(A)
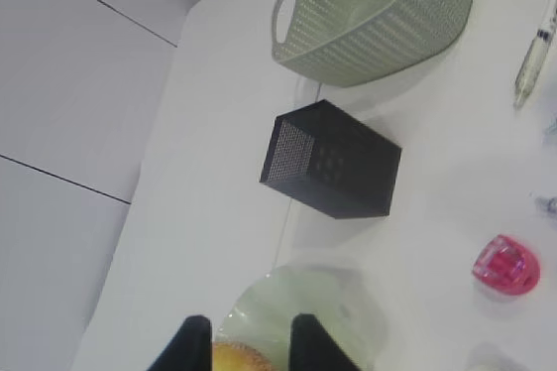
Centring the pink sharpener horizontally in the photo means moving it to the left.
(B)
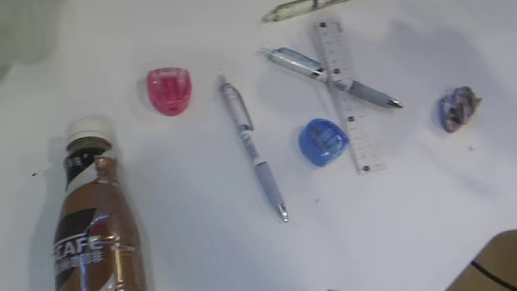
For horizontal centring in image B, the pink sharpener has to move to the right.
